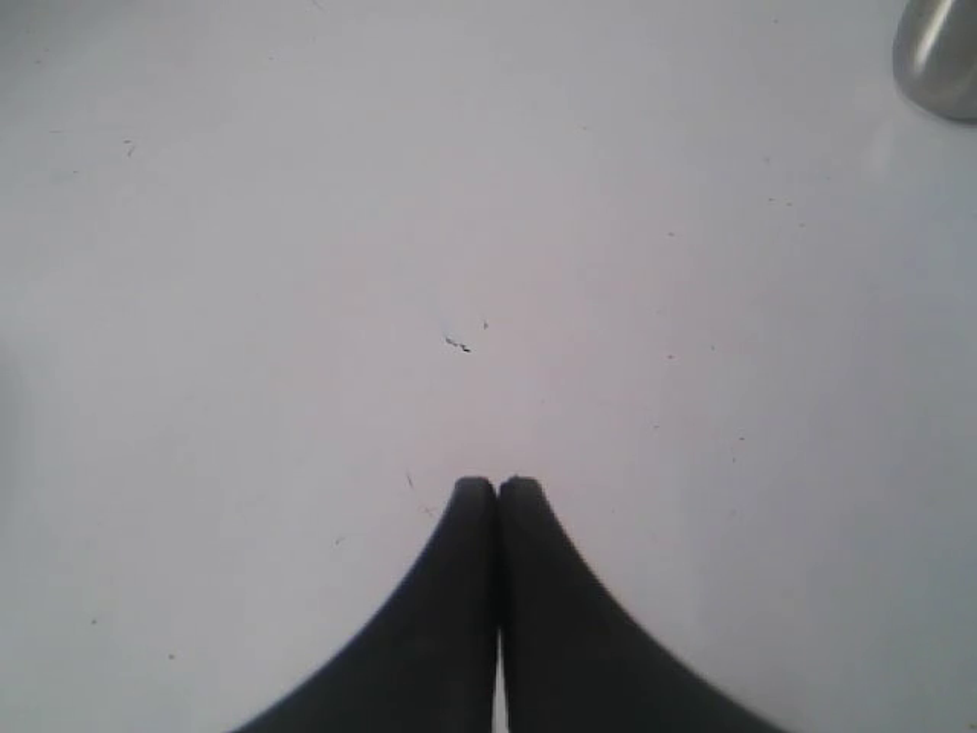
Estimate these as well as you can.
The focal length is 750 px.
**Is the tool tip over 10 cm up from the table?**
Yes

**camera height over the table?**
27.7 cm

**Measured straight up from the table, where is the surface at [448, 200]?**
0.0 cm

